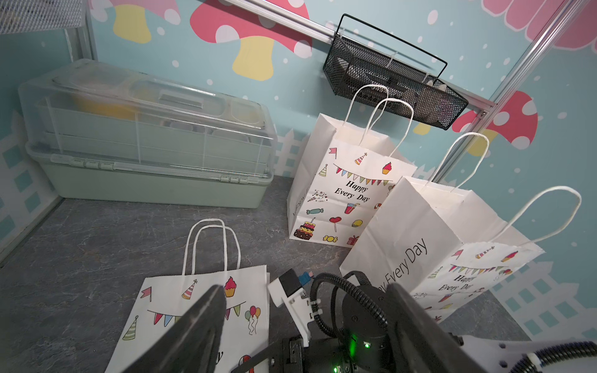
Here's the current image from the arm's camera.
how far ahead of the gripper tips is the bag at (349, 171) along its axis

34.2 centimetres

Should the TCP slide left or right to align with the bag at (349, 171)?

right

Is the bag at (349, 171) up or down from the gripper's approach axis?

down

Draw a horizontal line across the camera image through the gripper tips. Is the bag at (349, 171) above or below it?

above

